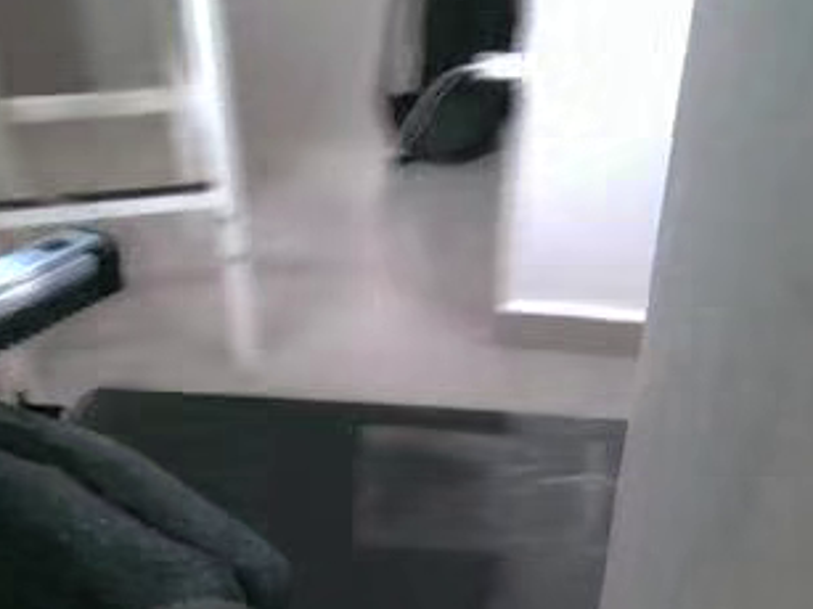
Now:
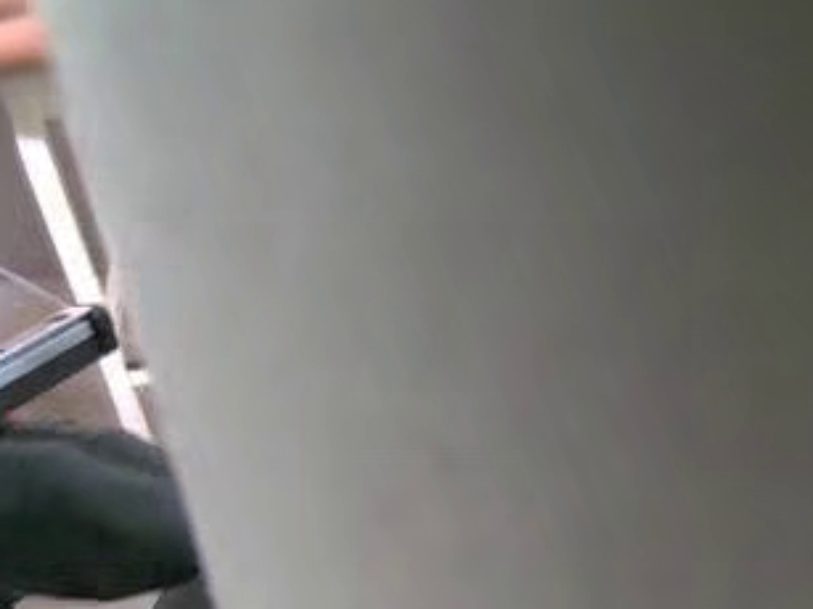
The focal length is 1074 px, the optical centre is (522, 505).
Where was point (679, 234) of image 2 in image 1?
out of view
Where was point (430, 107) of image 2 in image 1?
out of view
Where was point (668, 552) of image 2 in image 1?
out of view
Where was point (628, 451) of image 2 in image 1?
out of view
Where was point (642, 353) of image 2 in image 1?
out of view
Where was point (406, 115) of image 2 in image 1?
out of view
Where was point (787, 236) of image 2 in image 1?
out of view
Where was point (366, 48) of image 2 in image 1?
out of view
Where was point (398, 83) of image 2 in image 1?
out of view
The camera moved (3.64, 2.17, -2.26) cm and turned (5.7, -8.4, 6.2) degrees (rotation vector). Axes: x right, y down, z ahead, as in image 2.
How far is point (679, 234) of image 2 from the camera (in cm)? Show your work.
Same point in image 1: out of view, so can't triangulate
Estimated depth ~ 4.3 cm
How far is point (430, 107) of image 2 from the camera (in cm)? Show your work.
Same point in image 1: out of view, so can't triangulate
Estimated depth ~ 4.2 cm
